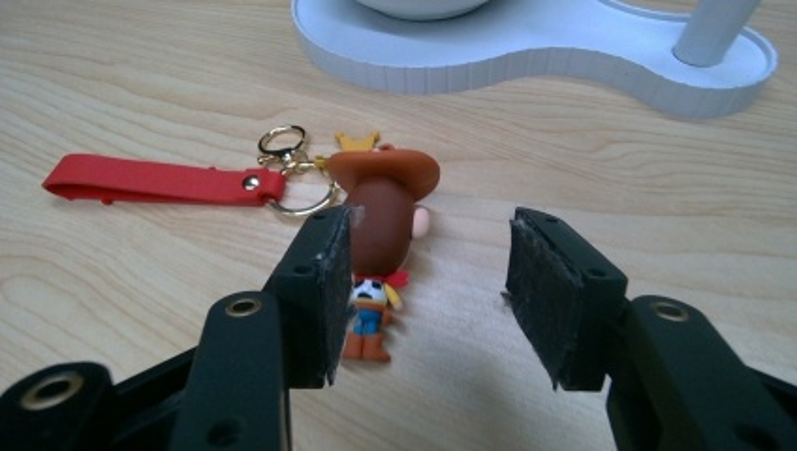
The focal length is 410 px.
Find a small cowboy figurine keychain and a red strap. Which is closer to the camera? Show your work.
Small cowboy figurine keychain: at (388, 175), depth: about 13.8 cm
Red strap: at (100, 177), depth: about 17.3 cm
Compare the depths: 13.8 < 17.3
Closer: small cowboy figurine keychain
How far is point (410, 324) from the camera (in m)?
0.136
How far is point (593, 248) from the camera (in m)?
0.081
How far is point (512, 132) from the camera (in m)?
0.182
